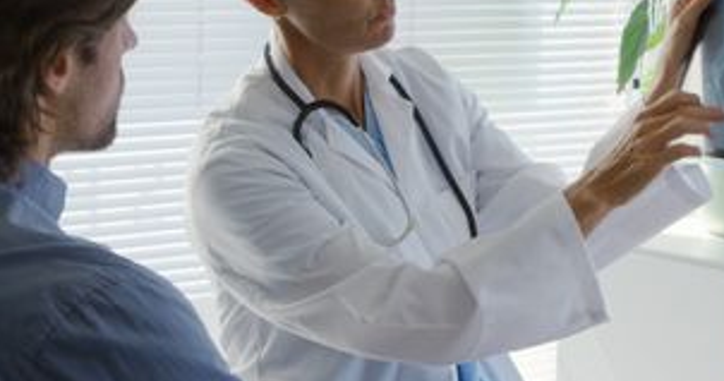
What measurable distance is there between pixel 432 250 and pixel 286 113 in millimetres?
262

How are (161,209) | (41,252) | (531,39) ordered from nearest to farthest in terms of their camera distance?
1. (41,252)
2. (161,209)
3. (531,39)

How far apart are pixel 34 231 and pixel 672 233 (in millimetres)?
2301

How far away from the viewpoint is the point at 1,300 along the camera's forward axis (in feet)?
4.07

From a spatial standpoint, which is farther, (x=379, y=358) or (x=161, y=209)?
(x=161, y=209)

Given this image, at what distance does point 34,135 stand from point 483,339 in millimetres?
926

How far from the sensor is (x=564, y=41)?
13.0ft

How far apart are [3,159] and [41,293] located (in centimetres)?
19

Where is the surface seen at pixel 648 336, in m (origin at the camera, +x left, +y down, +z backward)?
(-0.51, 0.26, -3.39)

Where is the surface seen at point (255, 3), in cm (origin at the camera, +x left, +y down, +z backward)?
(13, -24, -246)

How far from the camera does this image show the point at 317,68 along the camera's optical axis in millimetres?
2489

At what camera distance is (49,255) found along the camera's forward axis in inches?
50.2

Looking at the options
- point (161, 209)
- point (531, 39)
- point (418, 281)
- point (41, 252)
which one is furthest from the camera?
point (531, 39)

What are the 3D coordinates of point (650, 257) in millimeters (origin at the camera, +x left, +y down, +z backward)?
(-505, 117, -3357)

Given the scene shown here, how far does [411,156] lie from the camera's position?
2.54m

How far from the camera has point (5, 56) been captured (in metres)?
1.37

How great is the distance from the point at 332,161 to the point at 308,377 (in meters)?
0.28

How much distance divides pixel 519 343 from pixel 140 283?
1044 millimetres

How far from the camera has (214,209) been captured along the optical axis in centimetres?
237

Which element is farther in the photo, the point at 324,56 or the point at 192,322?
the point at 324,56

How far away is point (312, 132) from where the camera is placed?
244cm

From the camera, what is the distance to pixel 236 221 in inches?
92.1
